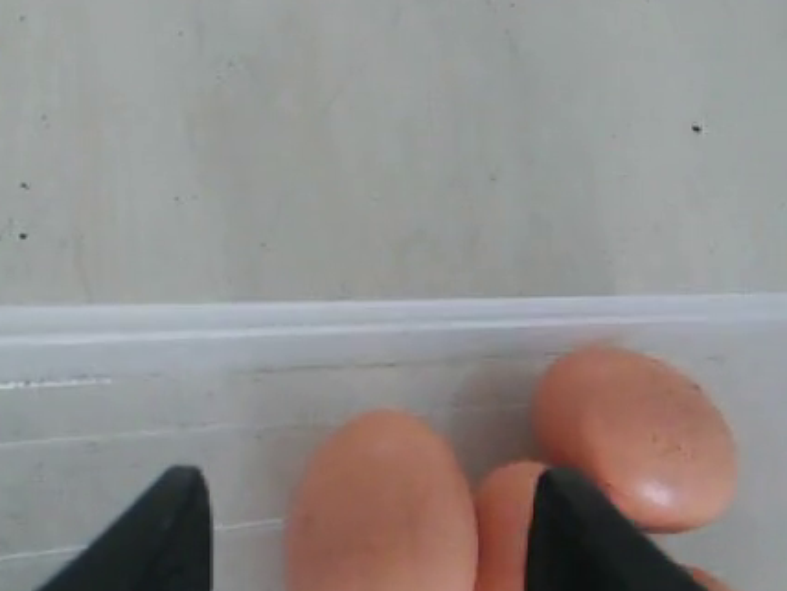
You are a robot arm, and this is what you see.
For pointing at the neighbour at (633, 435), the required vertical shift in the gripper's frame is down.
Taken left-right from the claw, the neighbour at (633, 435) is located 6 centimetres to the right.
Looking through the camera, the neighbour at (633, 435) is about 21 centimetres away.
